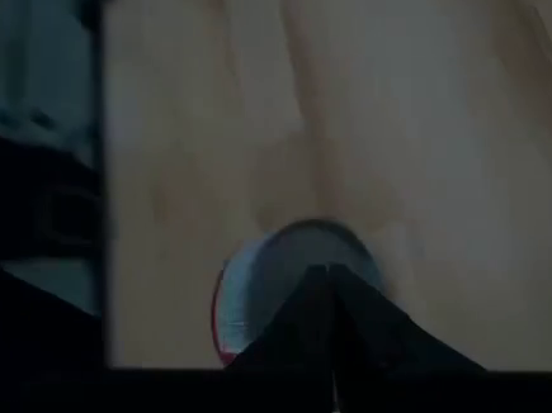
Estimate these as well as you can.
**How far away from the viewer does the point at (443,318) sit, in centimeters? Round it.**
21 cm

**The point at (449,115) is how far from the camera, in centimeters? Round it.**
22 cm

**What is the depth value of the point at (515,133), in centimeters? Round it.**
21 cm

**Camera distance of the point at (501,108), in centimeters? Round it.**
21 cm

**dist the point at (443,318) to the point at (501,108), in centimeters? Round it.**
11 cm

